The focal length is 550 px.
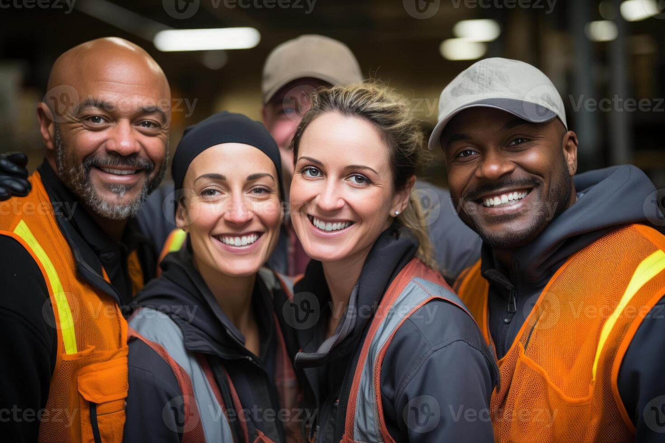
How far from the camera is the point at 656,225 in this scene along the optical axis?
1.68 meters

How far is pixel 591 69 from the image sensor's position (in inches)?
154

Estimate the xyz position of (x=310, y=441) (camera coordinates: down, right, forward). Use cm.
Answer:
(72, -7, 179)

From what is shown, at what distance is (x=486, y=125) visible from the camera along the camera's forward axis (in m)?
1.71

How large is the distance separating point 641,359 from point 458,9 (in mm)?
4673

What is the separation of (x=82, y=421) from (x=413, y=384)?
0.95 m

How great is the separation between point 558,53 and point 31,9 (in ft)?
15.3

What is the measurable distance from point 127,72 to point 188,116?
570 cm

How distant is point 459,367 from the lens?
136 centimetres

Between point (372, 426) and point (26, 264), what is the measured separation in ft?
3.44

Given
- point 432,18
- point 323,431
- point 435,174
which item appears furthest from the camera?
point 435,174

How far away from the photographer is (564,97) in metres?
4.47

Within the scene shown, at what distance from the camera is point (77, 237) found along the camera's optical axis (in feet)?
5.88

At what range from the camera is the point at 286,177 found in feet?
8.57

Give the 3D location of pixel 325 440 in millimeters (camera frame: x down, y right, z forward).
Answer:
(653, -19, 1628)

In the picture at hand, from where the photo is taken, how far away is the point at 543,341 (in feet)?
4.97

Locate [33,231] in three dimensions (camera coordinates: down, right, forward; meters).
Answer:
(0.03, -0.89, 1.62)

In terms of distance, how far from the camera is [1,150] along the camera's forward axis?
4527 millimetres

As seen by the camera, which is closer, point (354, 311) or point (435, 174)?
point (354, 311)

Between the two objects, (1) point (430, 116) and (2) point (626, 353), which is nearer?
(2) point (626, 353)

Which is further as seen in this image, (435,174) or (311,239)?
(435,174)

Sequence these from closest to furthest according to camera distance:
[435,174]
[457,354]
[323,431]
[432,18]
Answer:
[457,354]
[323,431]
[432,18]
[435,174]

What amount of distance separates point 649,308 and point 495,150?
62cm
